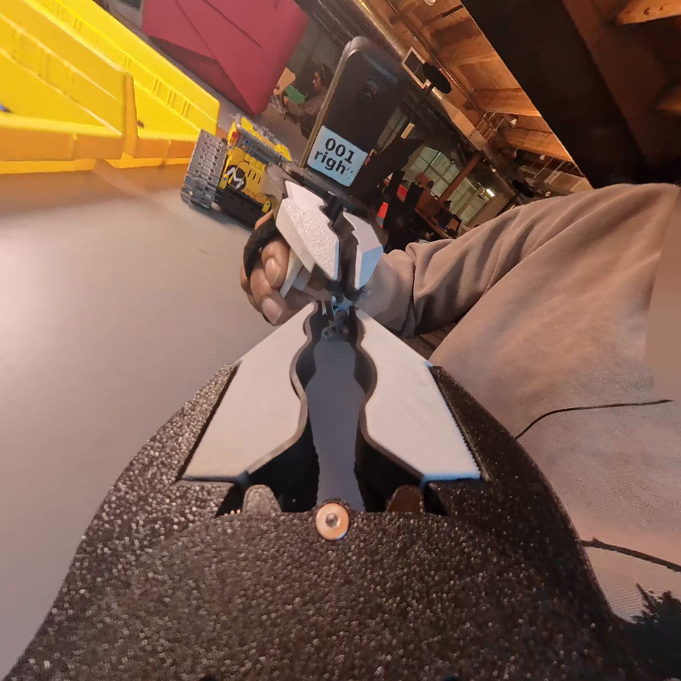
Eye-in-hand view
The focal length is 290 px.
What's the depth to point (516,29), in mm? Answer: 2886
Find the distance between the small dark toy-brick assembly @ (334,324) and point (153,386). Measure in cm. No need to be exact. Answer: 14
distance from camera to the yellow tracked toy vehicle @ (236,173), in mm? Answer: 396
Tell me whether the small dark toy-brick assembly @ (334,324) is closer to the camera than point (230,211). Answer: yep
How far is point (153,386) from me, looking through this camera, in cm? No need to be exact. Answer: 19
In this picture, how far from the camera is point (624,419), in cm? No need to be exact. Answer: 18
